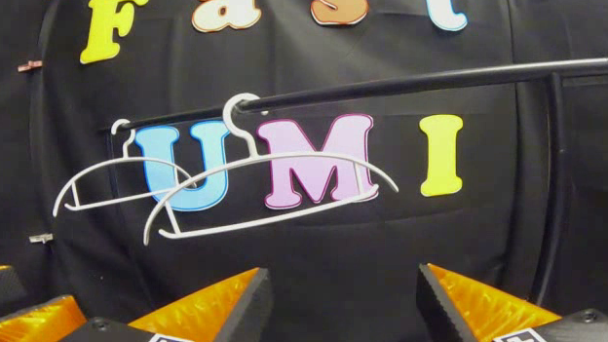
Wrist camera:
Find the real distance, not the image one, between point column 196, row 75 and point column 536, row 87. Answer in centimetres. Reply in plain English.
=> Point column 536, row 87 lies at a distance from point column 196, row 75 of about 119.5 centimetres.
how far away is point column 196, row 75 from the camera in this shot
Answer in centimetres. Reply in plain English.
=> The range from the camera to point column 196, row 75 is 89.3 centimetres.
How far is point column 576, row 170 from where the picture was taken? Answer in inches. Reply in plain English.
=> In camera coordinates, point column 576, row 170 has a depth of 27.9 inches.
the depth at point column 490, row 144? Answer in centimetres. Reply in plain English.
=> Point column 490, row 144 has a depth from the camera of 94.0 centimetres.
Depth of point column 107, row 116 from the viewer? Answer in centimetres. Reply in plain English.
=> Along the camera's viewing axis, point column 107, row 116 is 87.6 centimetres out.
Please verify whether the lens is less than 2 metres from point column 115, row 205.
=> Yes.
